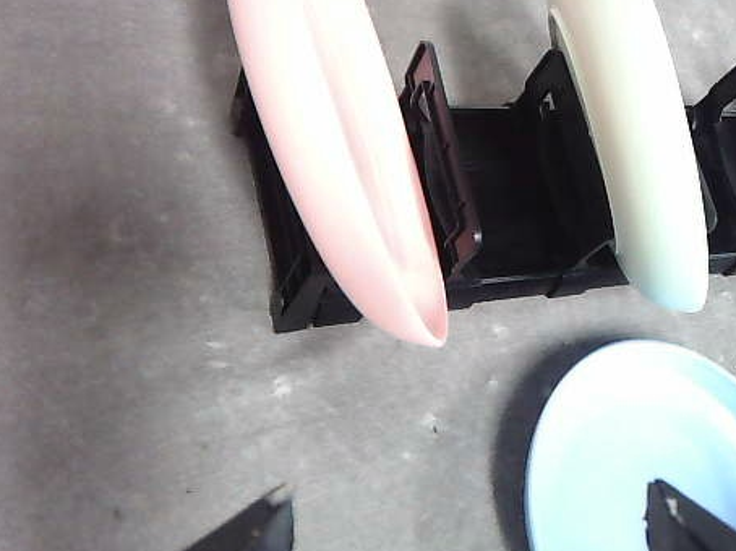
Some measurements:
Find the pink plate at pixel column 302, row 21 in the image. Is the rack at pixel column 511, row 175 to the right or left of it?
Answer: right
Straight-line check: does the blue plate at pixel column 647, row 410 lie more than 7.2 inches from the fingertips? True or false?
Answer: true
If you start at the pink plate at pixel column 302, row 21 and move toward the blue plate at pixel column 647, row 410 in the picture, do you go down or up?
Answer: down
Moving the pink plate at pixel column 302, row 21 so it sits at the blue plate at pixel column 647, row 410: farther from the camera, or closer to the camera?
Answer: farther
